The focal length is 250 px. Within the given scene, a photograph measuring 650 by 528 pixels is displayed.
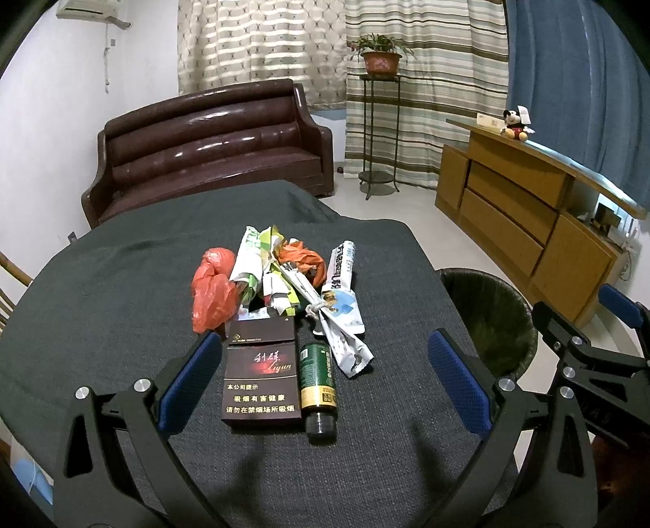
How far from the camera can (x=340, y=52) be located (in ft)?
5.277

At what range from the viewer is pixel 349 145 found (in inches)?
81.28

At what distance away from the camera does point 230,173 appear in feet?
4.854

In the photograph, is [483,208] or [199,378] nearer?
[199,378]

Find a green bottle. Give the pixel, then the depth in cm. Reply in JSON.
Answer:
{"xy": [317, 386], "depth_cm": 14.4}

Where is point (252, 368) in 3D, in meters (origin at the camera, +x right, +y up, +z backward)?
(-0.050, -0.071, -0.152)

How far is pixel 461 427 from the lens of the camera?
0.407 ft

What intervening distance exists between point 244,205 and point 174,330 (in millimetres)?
296

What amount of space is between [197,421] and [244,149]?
6.576 ft

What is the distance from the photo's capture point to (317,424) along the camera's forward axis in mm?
127

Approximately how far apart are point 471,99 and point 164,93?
8.586 feet

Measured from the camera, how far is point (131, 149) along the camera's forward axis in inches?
55.11

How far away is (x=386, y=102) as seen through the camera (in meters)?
1.640

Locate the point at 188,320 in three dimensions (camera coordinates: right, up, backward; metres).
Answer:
(-0.132, -0.055, -0.211)

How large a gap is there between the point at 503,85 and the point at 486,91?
0.517 ft

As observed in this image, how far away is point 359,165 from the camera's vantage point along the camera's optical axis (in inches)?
82.64

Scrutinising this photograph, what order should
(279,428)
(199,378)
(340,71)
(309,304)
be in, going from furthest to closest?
(340,71) → (309,304) → (279,428) → (199,378)

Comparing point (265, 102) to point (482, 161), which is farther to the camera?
point (265, 102)
